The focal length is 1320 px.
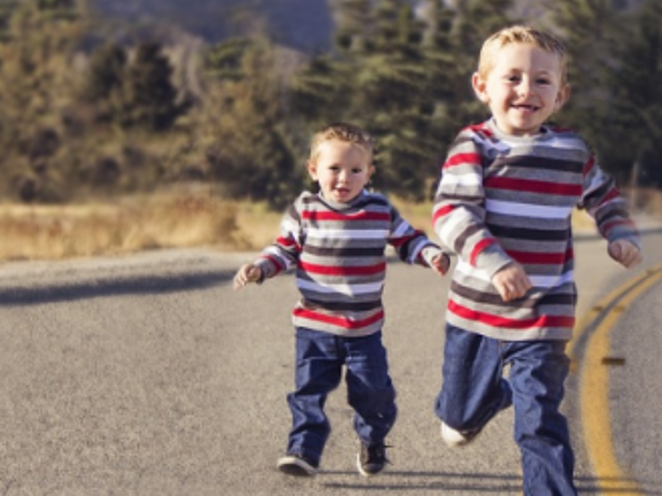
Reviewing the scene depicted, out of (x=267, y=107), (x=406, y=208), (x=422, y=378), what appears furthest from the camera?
(x=267, y=107)

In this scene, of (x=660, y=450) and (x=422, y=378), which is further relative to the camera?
(x=422, y=378)

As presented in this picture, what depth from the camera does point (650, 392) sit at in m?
7.09

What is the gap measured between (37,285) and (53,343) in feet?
11.4

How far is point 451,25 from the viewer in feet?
129

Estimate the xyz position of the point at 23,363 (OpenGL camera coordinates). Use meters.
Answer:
(-1.72, -0.64, -7.54)

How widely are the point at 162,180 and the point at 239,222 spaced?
13059mm

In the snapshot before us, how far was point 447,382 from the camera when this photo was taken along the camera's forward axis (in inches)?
178

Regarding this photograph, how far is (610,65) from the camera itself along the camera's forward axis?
50994 millimetres

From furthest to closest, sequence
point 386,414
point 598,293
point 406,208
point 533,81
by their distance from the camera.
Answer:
point 406,208 → point 598,293 → point 386,414 → point 533,81

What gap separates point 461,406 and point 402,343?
14.4 feet

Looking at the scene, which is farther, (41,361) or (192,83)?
(192,83)

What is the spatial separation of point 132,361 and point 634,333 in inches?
157

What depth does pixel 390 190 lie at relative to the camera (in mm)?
34350

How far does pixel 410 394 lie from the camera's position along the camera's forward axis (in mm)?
6881

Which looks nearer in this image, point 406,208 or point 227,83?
point 406,208

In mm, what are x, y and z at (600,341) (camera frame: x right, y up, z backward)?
(1881, -654, -9198)

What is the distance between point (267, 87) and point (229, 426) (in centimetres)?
2641

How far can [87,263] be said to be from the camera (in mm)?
15423

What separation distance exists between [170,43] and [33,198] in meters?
17.4

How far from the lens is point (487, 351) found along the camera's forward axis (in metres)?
4.32

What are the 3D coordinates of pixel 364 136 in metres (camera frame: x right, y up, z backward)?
(0.13, 0.44, -5.13)

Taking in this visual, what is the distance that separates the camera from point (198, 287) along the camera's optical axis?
12.5 metres
